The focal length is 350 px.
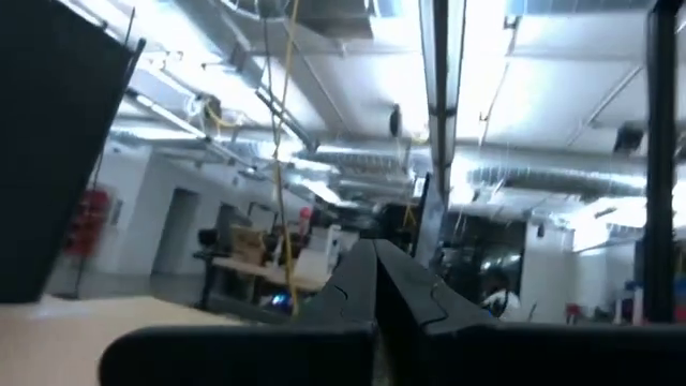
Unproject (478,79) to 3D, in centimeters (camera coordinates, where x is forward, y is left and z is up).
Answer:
(397.7, -152.5, 134.8)

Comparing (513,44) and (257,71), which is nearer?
(513,44)

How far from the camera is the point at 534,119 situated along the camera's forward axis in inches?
175.40

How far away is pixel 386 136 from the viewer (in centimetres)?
557.7

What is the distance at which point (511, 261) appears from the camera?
17.281ft

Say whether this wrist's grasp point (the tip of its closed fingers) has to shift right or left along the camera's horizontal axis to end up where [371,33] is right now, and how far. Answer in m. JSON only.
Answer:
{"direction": "right", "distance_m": 0.245}

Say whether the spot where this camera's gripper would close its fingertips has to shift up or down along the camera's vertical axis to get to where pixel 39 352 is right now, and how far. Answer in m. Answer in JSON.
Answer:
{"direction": "down", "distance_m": 0.316}

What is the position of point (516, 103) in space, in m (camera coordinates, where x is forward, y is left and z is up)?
(4.239, -2.089, 1.149)

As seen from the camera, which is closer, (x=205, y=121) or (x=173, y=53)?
(x=173, y=53)

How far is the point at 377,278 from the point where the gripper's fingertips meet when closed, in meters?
0.029

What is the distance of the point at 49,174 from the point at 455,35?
289.5 centimetres

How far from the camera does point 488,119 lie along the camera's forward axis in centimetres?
457.4

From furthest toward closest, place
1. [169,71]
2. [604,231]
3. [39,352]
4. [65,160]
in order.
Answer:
1. [604,231]
2. [169,71]
3. [65,160]
4. [39,352]

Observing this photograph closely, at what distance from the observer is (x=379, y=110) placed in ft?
16.328

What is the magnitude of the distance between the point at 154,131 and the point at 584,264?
7097 millimetres

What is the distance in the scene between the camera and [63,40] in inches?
41.32

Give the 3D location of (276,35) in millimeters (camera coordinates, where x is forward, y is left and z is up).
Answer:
(3846, 779, 1793)

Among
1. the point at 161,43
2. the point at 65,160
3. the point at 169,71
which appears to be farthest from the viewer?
the point at 169,71

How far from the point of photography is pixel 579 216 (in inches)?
210.57

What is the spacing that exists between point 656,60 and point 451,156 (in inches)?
157.54

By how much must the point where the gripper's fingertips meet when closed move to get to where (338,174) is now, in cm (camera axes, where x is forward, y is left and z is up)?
(587.5, 14.5, 41.0)

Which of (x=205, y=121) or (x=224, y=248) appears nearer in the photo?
(x=224, y=248)

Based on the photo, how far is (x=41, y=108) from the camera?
1.027 m

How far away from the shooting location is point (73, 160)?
1.115 metres

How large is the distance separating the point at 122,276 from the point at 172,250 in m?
0.825

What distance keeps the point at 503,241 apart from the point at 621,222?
1726 millimetres

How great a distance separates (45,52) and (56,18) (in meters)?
0.106
